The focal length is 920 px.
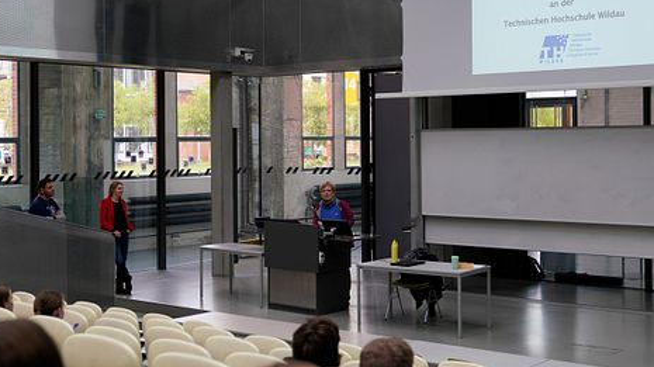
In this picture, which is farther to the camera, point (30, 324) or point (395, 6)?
point (395, 6)

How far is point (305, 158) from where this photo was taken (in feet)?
48.9

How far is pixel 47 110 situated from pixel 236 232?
3.70 meters

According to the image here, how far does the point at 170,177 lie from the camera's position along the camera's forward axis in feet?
47.0

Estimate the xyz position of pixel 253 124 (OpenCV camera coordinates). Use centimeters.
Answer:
(-119, -96, 1500)

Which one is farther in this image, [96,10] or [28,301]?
[96,10]

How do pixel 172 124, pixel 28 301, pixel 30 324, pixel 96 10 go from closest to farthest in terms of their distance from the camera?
pixel 30 324 < pixel 28 301 < pixel 96 10 < pixel 172 124

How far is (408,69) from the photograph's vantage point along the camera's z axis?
1152 centimetres

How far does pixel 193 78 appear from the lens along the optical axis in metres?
14.6

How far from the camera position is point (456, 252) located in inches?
517

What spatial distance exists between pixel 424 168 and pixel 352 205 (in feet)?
10.2

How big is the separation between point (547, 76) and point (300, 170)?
563cm

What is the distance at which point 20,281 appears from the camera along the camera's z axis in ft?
33.2

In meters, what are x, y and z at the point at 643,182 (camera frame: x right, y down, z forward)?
(3.45, -0.02, 10.04)

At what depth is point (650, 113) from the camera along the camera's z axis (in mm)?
10983

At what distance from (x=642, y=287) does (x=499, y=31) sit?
153 inches

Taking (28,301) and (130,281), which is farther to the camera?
(130,281)

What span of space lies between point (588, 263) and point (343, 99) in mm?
4595

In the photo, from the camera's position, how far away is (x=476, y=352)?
8.45 meters

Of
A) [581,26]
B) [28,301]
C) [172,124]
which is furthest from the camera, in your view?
[172,124]

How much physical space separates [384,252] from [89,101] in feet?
16.0

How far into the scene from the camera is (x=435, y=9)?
1123cm

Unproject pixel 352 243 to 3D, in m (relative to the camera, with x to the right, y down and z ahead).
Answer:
(0.30, 0.71, 10.87)
